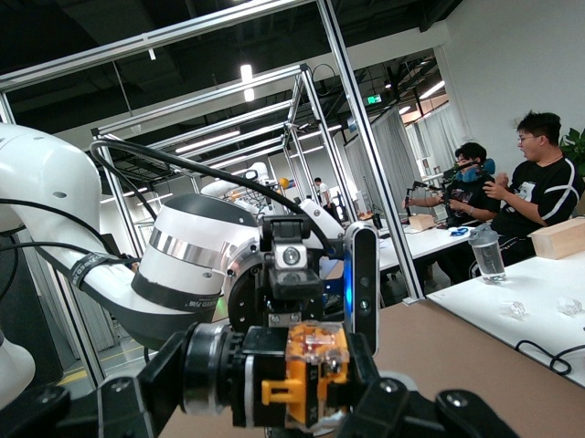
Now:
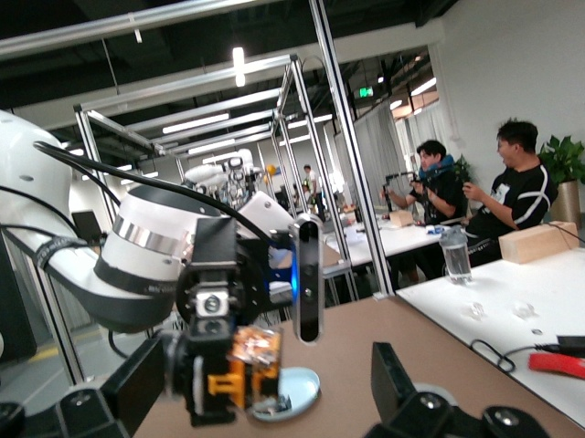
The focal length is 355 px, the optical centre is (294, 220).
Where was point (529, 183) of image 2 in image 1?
[556, 177]
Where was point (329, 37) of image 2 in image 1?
[342, 44]
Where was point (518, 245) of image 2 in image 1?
[553, 239]
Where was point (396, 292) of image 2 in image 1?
[426, 296]
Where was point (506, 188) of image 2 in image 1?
[531, 185]
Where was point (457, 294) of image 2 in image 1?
[493, 294]
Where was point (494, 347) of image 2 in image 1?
[543, 347]
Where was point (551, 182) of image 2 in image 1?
[578, 175]
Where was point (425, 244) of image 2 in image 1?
[451, 245]
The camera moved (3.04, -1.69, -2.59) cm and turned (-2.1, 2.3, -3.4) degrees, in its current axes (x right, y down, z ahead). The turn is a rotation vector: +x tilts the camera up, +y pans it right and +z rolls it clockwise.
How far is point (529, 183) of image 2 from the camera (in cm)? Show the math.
Match in image 1: (556, 177)
Lens distortion: small
Without the rotation = (556, 177) rotated by (2.1, -2.3, 3.4) degrees = (538, 180)
Disparity in x = 538 - 529 = 9 px, too small to triangulate
Depth by eye ≈ 211.9 cm
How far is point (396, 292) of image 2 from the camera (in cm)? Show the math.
Match in image 1: (426, 296)
Lens distortion: small
Without the rotation = (426, 296) rotated by (2.1, -2.3, 3.4) degrees = (405, 289)
Disparity in x = 405 - 396 = 9 px, too small to triangulate
Depth by eye ≈ 140.8 cm
